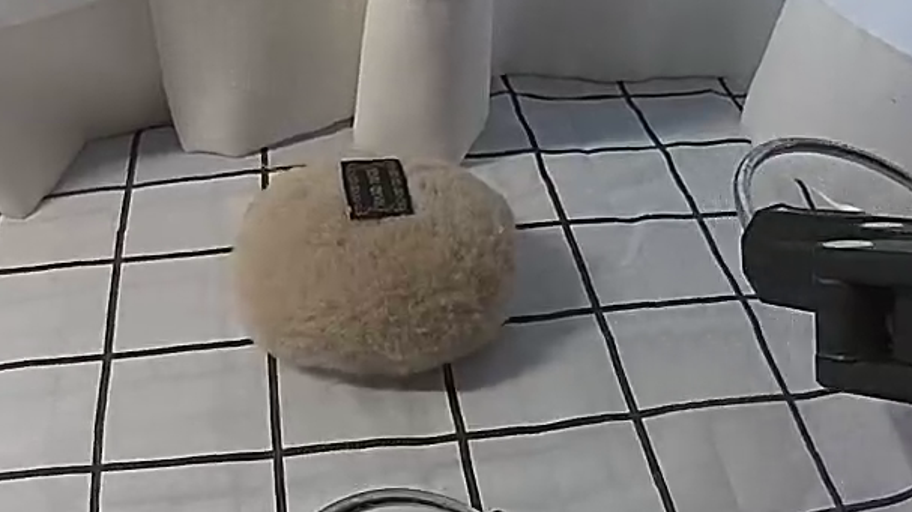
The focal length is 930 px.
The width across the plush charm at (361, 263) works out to 7.3 cm.
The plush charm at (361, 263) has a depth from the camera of 22.7 cm.
